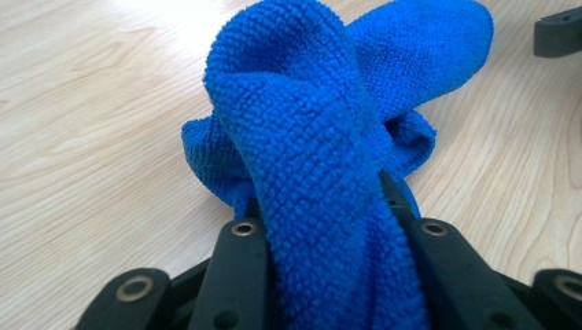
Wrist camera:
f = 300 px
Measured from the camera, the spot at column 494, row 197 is 17 centimetres away.
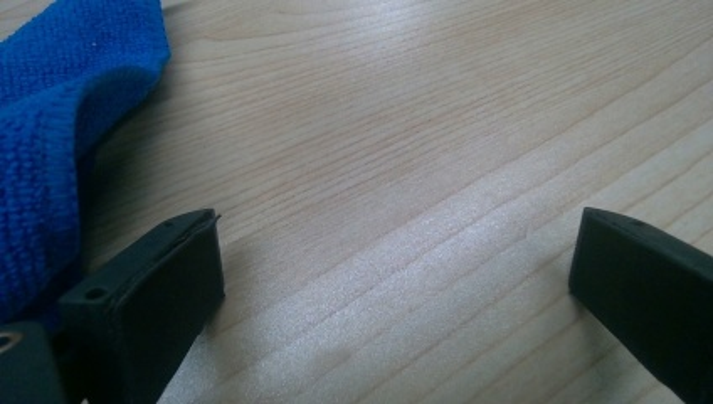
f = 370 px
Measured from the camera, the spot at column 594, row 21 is 14 centimetres away.
